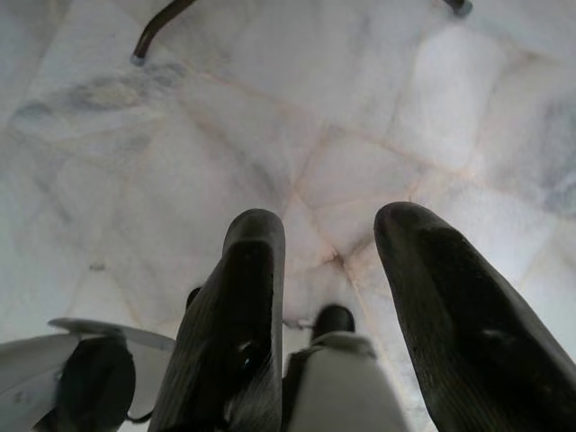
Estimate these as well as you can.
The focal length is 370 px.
How far back from the lens is point [557, 111]?
61.8 cm
How far into the scene is the floor seen at [378, 145], counting from the camera?
65.1 cm
Of the two, point [426, 218] and point [541, 221], which is closest to the camera?
point [426, 218]
